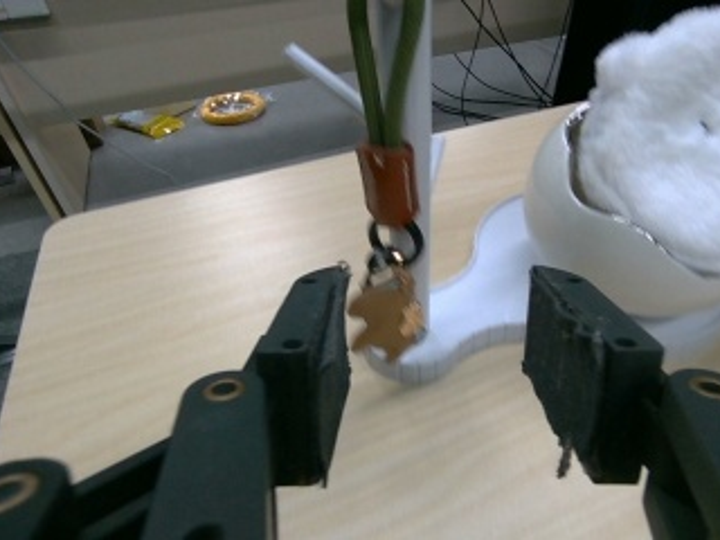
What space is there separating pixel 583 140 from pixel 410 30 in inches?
4.58

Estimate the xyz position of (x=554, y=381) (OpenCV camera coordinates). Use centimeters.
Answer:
(3.6, 2.1, 8.8)

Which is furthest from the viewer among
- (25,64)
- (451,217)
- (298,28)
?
(298,28)

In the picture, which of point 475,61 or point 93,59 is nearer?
point 93,59

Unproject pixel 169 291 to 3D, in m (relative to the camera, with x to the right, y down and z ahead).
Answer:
(-0.127, 0.014, 0.339)

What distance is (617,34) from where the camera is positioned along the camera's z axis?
4.304ft

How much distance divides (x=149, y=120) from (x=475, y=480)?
229.8 cm

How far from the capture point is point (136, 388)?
276 millimetres

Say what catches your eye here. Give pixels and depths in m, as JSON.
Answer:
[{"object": "keychain", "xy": [388, 304], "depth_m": 0.224}]

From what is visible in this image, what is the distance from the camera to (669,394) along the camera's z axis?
64mm

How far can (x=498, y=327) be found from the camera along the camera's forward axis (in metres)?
0.271

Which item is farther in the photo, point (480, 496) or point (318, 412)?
point (480, 496)

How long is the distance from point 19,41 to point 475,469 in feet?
5.008

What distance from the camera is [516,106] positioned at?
6.553 ft

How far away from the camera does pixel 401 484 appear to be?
223 mm

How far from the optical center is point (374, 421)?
24.9 centimetres

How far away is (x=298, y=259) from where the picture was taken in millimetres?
355

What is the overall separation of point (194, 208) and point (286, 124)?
1.829 m
